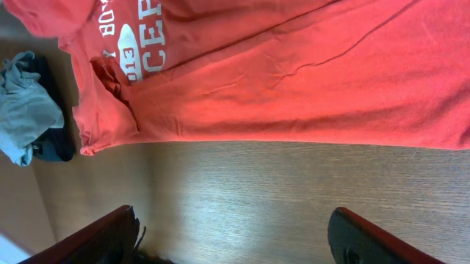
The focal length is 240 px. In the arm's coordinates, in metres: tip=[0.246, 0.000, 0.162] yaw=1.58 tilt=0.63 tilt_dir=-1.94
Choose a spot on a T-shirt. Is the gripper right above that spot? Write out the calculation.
T-shirt: pixel (320, 70)
Spot straight below the gripper: (331, 137)
Offset right in the image ≈ -0.015 m
Offset up in the image ≈ 0.063 m
Image right, in the arm's axes = (cos(yaw), sin(yaw)) = (cos(1.58), sin(1.58)) = (-0.009, 1.000)
Image up, in the arm's axes = (-sin(yaw), cos(yaw)) = (-1.000, -0.009)
Move = offset right · image right + offset up · image up = -0.015 · (-0.009, 1.000) + 0.063 · (-1.000, -0.009) = (-0.063, -0.016) m
Target = tip + move = (0.246, 0.000) + (-0.063, -0.016) = (0.183, -0.016) m
Distance to move = √((-0.063)² + (-0.016)²) = 0.065 m
Lined up (within 0.02 m)? 0.065 ≥ 0.02, so no
